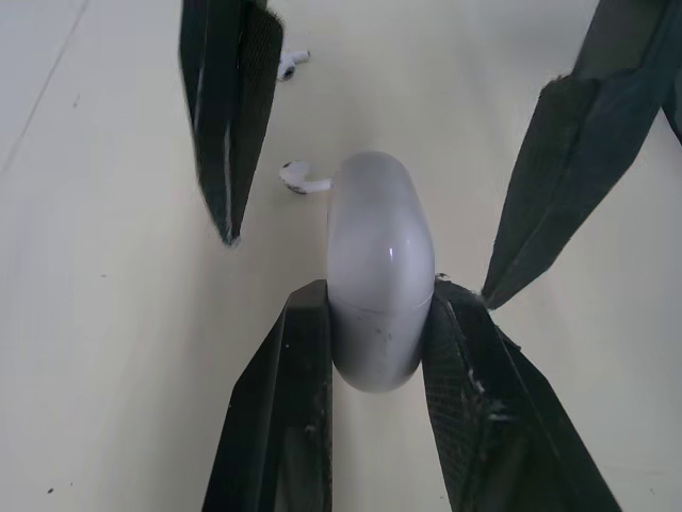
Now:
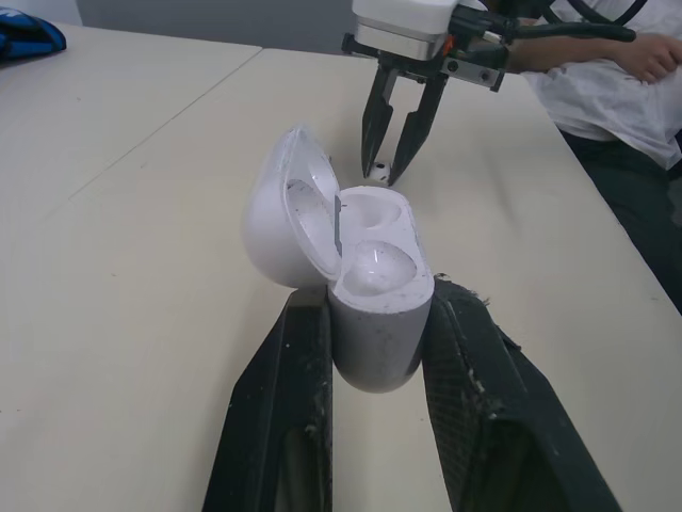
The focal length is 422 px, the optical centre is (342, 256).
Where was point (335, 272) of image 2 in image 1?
moved
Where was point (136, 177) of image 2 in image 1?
[82, 128]
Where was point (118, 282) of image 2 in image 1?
[120, 293]
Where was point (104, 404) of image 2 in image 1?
[165, 450]
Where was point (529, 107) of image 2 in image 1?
out of view
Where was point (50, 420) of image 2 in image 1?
[117, 480]
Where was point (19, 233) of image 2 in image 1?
out of view
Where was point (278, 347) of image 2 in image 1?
on the gripper
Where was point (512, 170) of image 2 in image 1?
[531, 31]
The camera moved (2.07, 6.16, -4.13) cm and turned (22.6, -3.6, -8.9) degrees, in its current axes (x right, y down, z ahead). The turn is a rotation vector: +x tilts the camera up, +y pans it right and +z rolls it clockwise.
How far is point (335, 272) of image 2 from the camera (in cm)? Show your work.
Match in image 1: it moved, so can't triangulate
Estimated depth ≈ 8.1 cm
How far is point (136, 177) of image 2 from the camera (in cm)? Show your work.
Match in image 1: (82, 128)
Lens distortion: small
Without the rotation = (82, 128) rotated by (-22.6, 3.6, 8.9) degrees = (138, 266)
Parallax in y = 266 − 177 = 89 px
Pixels from centre = 266 − 256 = 10 px
Depth = (focal length × move down − pixels from centre × move ahead) ÷ parallax = (422 × 6.16 − 10 × (-4.13)) ÷ 89 = (2599.52 − (-41.3)) ÷ 89 = 2640.82 ÷ 89 = 29.7 cm
